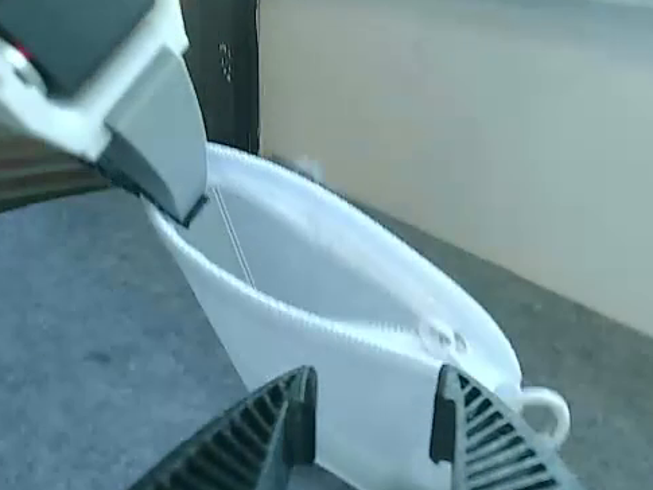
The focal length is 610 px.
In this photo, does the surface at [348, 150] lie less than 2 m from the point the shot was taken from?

Yes.

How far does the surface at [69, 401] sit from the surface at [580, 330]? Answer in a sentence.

They're about 0.386 m apart.

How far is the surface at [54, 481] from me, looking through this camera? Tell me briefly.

0.335 m, roughly.

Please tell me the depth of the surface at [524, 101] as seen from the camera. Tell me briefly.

0.502 m or so.

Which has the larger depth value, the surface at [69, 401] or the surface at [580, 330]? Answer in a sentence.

The surface at [580, 330] is further.

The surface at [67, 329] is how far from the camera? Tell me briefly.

Depth: 0.460 m.

